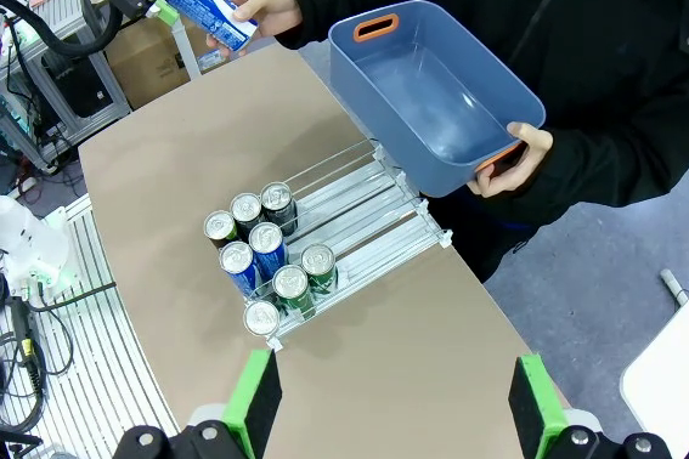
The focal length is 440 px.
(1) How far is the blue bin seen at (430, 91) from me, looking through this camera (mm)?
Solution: roughly 646mm
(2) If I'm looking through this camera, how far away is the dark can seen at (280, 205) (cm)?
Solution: roughly 68.9cm
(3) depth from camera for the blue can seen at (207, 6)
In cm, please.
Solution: roughly 46.9cm
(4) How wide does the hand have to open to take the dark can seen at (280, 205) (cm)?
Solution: roughly 5.5cm
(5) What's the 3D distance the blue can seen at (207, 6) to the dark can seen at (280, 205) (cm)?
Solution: roughly 33.3cm
